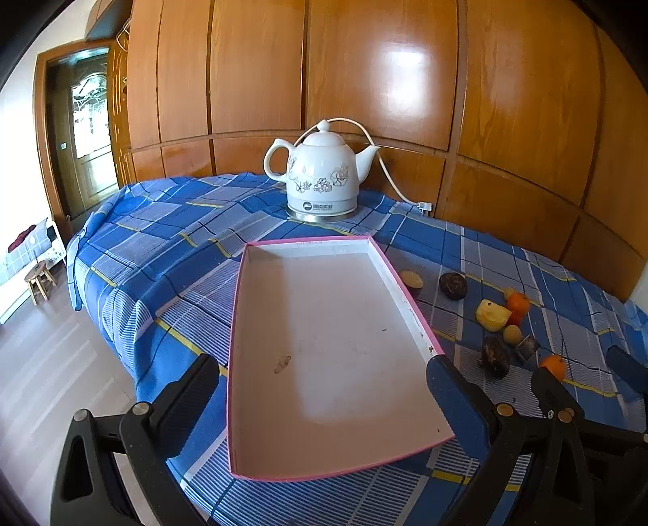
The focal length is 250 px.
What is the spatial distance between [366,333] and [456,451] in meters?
0.16

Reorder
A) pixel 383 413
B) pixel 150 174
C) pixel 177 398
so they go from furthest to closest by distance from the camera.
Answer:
pixel 150 174, pixel 383 413, pixel 177 398

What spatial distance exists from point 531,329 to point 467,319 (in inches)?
4.95

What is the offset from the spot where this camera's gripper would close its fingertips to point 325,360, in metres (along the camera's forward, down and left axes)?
(0.102, 0.041, -0.003)

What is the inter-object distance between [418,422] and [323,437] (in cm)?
8.3

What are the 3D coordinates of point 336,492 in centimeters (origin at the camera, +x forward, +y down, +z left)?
(13.9, 15.9, -1.1)

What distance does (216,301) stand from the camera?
0.29 meters

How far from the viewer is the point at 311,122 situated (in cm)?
56.1

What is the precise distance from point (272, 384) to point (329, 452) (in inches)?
3.14

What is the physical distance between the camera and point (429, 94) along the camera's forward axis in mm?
398

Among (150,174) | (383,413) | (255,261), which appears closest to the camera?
(383,413)

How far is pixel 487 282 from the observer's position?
352 millimetres

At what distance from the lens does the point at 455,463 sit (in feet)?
0.48

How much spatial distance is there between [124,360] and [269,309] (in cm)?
23.5

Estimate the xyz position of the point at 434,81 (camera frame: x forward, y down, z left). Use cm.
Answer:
(37.4, -44.5, -24.8)

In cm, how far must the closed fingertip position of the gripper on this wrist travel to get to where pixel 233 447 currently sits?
10.4

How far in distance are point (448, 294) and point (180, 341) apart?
34.1 centimetres

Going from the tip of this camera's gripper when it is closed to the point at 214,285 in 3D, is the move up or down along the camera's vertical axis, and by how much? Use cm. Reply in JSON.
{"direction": "up", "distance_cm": 3.0}

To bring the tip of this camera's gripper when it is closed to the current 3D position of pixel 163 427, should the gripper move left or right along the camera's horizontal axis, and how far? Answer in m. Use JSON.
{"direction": "left", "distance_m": 0.050}

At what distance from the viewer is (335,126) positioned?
541 millimetres

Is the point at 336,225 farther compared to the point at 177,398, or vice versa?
the point at 336,225

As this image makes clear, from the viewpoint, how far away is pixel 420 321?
240mm

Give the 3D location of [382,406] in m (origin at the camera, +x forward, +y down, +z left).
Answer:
(0.194, 0.108, -0.052)

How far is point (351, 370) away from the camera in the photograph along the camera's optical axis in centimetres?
22.4

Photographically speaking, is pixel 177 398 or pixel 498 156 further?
pixel 498 156

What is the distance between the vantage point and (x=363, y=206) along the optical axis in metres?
0.56

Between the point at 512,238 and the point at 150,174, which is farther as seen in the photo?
the point at 150,174
